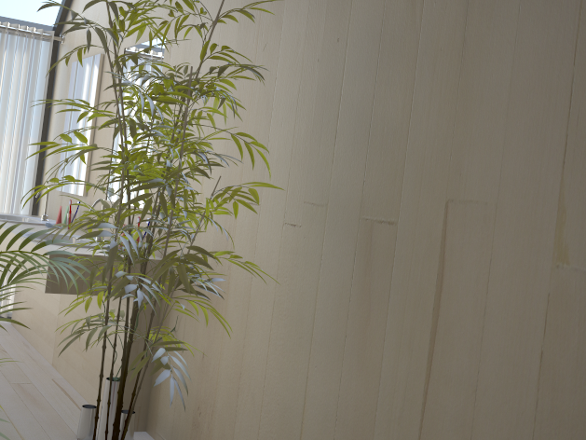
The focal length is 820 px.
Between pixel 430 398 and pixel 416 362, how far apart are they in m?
0.10

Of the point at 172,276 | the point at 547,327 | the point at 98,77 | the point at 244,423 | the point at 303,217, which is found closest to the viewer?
the point at 547,327

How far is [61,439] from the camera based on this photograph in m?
3.48

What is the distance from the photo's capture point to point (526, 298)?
1876 millimetres

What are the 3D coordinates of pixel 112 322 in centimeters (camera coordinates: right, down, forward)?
(-54, 30, 246)

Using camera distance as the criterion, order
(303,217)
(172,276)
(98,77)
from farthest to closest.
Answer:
(98,77) → (303,217) → (172,276)

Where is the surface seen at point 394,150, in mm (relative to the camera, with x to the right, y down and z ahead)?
(285, -196, 2333)

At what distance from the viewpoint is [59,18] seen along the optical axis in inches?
229

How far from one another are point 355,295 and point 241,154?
0.53 metres

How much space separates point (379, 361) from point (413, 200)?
1.48 ft

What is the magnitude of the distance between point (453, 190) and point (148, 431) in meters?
2.17

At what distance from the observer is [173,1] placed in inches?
156

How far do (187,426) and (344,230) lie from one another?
51.1 inches

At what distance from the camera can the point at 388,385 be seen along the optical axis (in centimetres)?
227

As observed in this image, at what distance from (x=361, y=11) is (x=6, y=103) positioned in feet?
12.6

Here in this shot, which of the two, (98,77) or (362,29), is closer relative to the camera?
(362,29)

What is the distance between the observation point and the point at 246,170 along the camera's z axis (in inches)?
123

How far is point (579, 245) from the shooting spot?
1762 mm

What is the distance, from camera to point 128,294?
8.05 ft

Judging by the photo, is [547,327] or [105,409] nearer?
[547,327]

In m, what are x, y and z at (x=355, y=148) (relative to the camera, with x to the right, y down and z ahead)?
(0.19, -0.22, 2.50)

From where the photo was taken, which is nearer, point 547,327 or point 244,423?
point 547,327

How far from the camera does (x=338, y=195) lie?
2.56m
